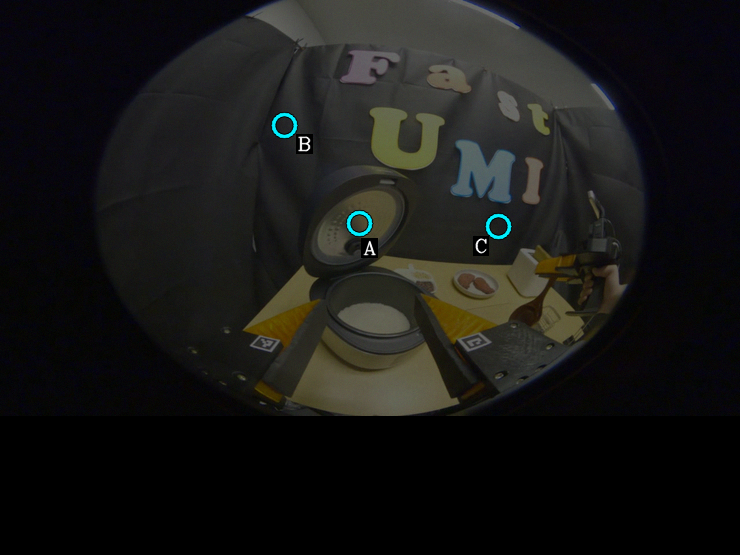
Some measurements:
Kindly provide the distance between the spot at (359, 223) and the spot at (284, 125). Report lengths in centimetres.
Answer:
79.4
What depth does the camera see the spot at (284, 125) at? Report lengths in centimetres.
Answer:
77.7
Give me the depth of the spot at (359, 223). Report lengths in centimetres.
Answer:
37.6
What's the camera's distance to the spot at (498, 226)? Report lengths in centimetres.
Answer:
88.1
